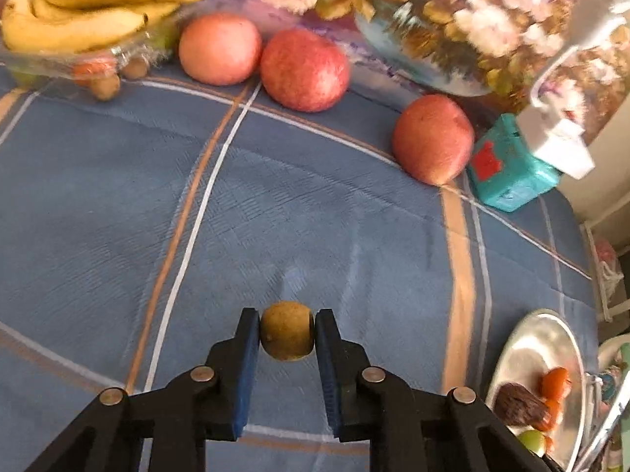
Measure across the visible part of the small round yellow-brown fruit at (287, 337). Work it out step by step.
Actual size ≈ 2.4 cm
Edges: (287, 300), (287, 361)
Apparent size = 361 - 300 = 61 px
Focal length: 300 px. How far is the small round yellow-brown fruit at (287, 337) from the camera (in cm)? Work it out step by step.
Depth = focal length × actual size / apparent size = 300 × 2.4 / 61 = 11.8 cm
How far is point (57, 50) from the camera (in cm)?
14.4
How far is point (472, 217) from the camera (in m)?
0.245
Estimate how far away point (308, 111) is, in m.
0.236
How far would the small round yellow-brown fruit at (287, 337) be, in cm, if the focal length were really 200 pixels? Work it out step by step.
Depth = focal length × actual size / apparent size = 200 × 2.4 / 61 = 7.9 cm
